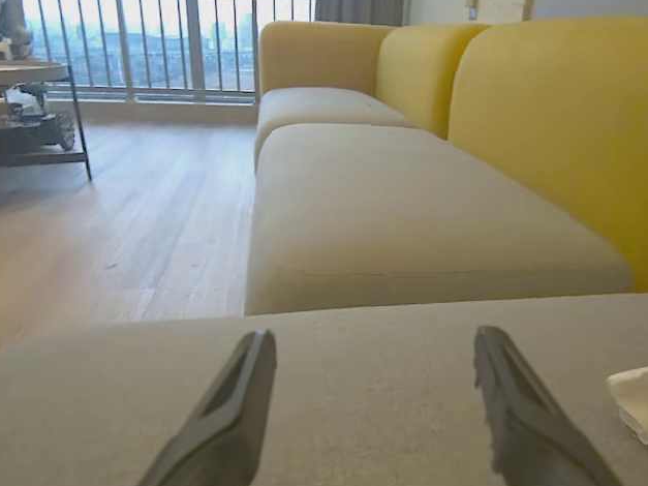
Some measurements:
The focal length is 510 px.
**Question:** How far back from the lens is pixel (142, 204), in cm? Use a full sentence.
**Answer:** Along the camera's viewing axis, pixel (142, 204) is 202.9 cm out.

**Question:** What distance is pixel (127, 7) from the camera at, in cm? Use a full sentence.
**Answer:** Seen from the camera, pixel (127, 7) lies at a depth of 373.1 cm.

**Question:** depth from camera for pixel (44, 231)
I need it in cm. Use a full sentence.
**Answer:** Along the camera's viewing axis, pixel (44, 231) is 172.7 cm out.

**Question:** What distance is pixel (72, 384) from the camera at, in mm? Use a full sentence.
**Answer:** Seen from the camera, pixel (72, 384) lies at a depth of 378 mm.

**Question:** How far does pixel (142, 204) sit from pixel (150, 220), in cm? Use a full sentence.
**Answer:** Between pixel (150, 220) and pixel (142, 204), the distance is 21.0 cm.

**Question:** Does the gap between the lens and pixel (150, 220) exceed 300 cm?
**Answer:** No.

